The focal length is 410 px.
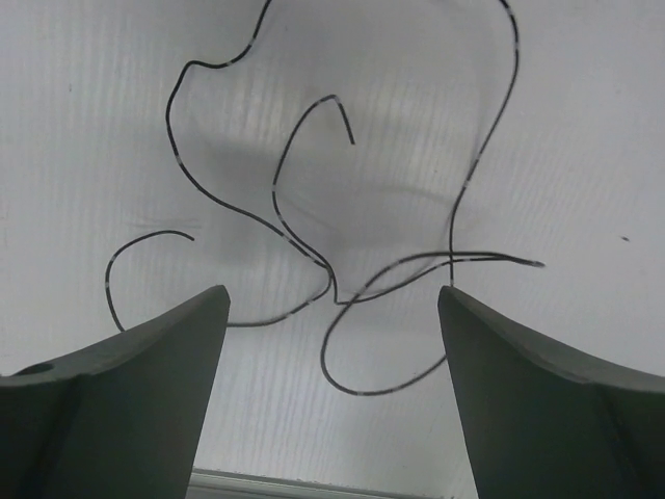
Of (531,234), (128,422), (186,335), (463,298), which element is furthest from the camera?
(531,234)

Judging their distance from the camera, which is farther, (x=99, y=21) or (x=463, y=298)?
(x=99, y=21)

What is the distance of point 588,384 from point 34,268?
229 millimetres

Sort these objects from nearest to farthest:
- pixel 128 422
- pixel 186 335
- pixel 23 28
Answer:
pixel 128 422, pixel 186 335, pixel 23 28

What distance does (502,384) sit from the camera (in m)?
0.094

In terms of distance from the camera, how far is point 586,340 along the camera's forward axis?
0.747ft

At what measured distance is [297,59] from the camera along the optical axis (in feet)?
0.570

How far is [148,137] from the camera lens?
179 mm

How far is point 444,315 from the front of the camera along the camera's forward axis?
0.475ft

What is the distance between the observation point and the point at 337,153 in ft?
0.614

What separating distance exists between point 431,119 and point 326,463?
206 mm

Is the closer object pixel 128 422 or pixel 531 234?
pixel 128 422

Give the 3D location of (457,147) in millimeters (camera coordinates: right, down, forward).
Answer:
(56, -48, 190)

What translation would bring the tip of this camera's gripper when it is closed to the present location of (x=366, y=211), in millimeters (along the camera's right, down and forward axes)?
(15, -36, 47)

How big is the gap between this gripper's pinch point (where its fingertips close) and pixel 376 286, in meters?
0.063

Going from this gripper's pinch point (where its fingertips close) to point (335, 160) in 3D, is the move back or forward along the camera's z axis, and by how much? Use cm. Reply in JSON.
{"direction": "forward", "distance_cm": 3.9}

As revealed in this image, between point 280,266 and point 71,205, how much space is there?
0.331ft

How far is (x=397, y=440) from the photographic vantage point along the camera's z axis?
0.799ft

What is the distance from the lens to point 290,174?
188 mm

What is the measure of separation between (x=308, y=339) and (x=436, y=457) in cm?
11.7

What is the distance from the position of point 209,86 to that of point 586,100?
0.562ft

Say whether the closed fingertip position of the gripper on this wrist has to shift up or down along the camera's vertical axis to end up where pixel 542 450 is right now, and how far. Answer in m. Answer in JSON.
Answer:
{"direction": "down", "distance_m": 0.020}

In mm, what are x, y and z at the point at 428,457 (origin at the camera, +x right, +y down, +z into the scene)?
(56, 129, 249)

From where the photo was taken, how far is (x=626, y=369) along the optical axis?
0.079 m

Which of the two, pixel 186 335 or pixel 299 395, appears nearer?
pixel 186 335

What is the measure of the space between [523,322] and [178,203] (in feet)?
0.618

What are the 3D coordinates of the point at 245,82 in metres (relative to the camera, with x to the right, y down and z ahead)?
(-0.040, -0.072, 0.175)
